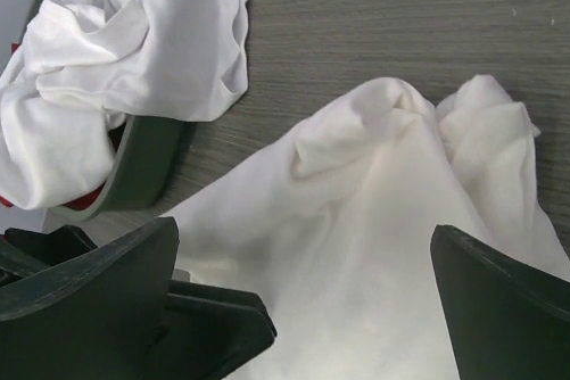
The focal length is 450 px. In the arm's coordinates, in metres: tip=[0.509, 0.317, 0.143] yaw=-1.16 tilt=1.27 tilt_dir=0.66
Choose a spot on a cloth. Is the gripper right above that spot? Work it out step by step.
Cloth: pixel (320, 225)
Spot straight below the gripper: (407, 259)
Gap right in the picture ≈ -0.047 m
Gap up in the picture ≈ 0.022 m
Picture right, in the arm's axes = (cos(yaw), sin(yaw)) = (cos(-1.16), sin(-1.16)) = (0.399, -0.917)
Picture up, in the arm's axes = (-sin(yaw), cos(yaw)) = (0.917, 0.399)
Move = gap right × picture right + gap up × picture up = -0.047 × (0.399, -0.917) + 0.022 × (0.917, 0.399) = (0.001, 0.052) m
New position = tip + move = (0.509, 0.317) + (0.001, 0.052) = (0.510, 0.369) m
Length of the move = √(0.001² + 0.052²) = 0.052 m
Lined up (within 0.02 m)? 0.052 ≥ 0.02, so no
